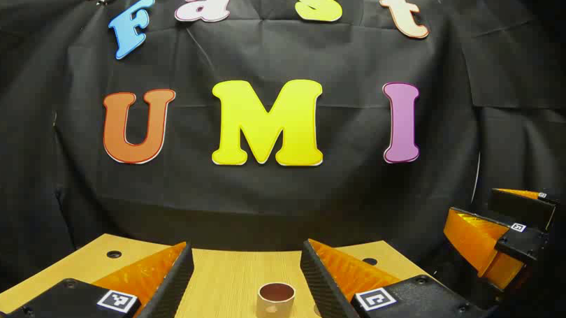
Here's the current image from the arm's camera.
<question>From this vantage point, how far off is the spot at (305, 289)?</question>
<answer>481 millimetres</answer>
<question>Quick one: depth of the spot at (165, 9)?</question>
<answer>711 millimetres</answer>
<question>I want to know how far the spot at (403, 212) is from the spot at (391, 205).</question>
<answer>59 millimetres</answer>
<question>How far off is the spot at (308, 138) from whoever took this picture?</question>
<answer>817 millimetres</answer>
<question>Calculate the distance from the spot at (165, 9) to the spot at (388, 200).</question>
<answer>1338 millimetres</answer>
